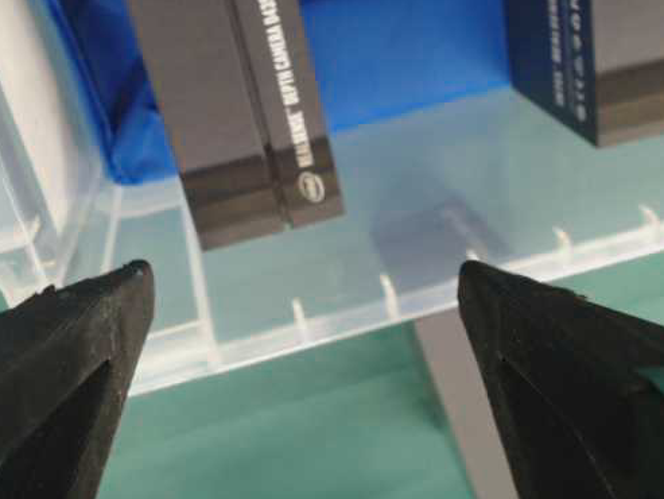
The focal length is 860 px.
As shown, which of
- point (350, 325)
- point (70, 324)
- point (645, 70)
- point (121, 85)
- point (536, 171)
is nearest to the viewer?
point (70, 324)

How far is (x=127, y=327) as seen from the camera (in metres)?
0.15

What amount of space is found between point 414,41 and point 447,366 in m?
0.15

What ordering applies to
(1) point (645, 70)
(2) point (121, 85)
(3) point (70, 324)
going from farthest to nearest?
(2) point (121, 85)
(1) point (645, 70)
(3) point (70, 324)

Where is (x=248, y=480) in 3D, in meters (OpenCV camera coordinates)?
(-0.049, 0.135, 0.500)

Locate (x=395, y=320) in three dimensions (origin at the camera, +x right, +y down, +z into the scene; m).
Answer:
(0.021, 0.023, 0.282)

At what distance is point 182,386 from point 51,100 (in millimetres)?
203

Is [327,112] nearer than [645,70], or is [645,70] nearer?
[645,70]

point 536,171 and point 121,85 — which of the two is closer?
point 536,171

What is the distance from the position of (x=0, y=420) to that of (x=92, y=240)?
0.772ft

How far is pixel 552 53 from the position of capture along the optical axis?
341mm

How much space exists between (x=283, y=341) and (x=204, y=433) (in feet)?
0.73

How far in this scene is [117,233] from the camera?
1.176 feet

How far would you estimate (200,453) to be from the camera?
0.48 metres

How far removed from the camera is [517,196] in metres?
0.32

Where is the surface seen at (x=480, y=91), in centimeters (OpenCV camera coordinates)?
(6.9, -7.4, 40.5)

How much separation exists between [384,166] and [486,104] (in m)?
0.07

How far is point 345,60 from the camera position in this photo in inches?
15.21

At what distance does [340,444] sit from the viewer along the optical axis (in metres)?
0.50

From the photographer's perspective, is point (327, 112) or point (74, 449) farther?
point (327, 112)

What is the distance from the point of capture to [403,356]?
1.586ft

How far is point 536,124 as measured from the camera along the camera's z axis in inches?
14.42

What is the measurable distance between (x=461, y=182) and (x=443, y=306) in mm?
72
